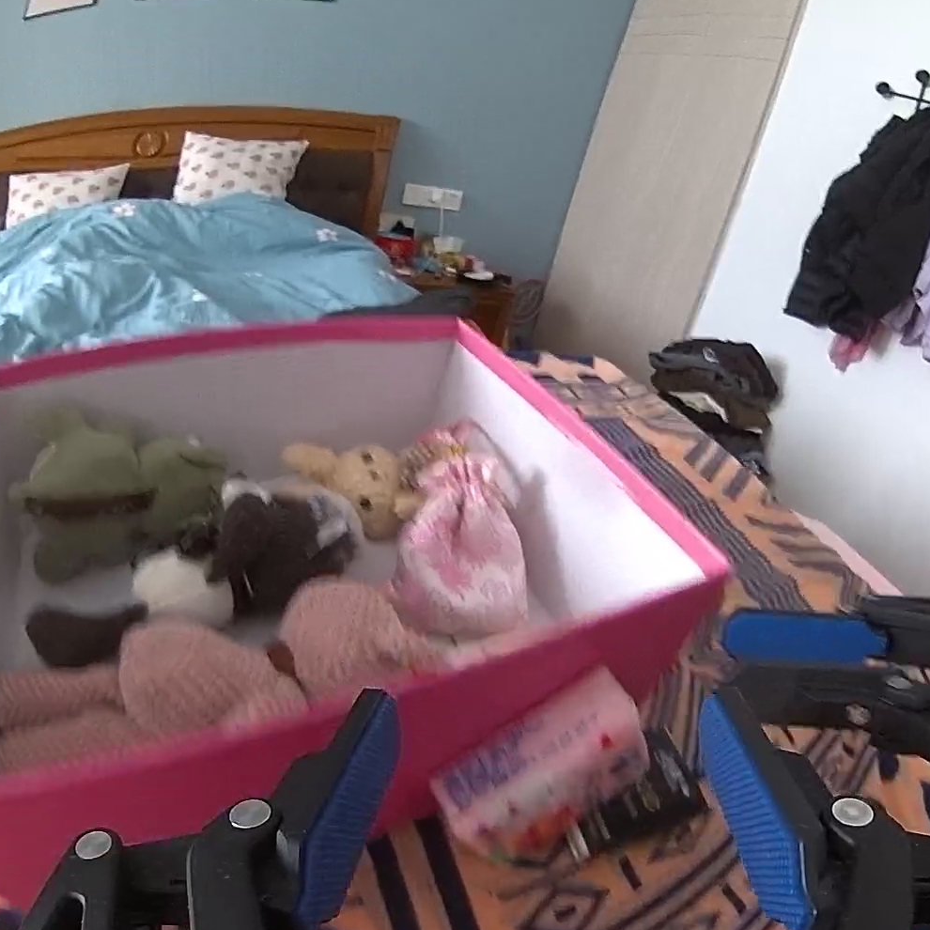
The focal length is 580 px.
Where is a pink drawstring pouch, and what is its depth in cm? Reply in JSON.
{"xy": [464, 547], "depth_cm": 28.7}
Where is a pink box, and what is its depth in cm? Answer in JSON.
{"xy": [173, 772], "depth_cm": 10.5}
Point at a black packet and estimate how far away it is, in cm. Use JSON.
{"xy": [643, 800], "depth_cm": 22.9}
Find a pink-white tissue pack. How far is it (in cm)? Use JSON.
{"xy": [539, 763], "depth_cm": 18.1}
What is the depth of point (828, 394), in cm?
148.3
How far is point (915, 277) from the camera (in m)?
1.062
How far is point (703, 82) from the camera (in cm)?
150.6
